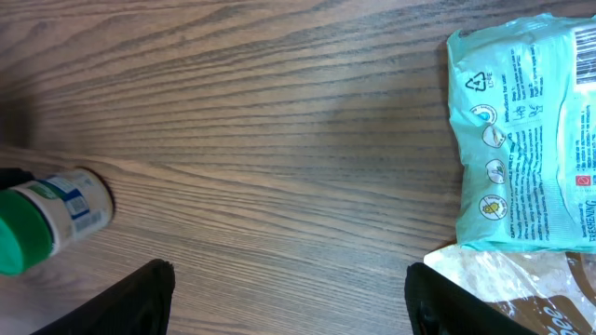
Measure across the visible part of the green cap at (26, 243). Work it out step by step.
Real size ~ 5.2 cm
Endpoints: (26, 199), (26, 269)
Size in pixels = 269 - 199 = 70 px
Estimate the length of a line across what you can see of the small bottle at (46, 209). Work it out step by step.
Real size ~ 6.1 cm
Endpoints: (37, 179), (60, 249)
Size in pixels = sqrt((60 - 37)**2 + (249 - 179)**2) = 74 px
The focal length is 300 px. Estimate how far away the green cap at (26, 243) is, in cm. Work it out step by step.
Depth = focal length * real size / size in pixels = 300 * 5.2 / 70 = 22.3 cm
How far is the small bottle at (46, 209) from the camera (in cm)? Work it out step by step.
Depth = focal length * real size / size in pixels = 300 * 6.1 / 74 = 24.7 cm
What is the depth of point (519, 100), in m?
0.15
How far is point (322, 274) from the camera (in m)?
0.25
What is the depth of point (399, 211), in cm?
20.9
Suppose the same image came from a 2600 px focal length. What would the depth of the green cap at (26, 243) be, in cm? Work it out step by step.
Depth = focal length * real size / size in pixels = 2600 * 5.2 / 70 = 193.1 cm
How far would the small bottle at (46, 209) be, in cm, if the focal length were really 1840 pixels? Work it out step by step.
Depth = focal length * real size / size in pixels = 1840 * 6.1 / 74 = 151.7 cm
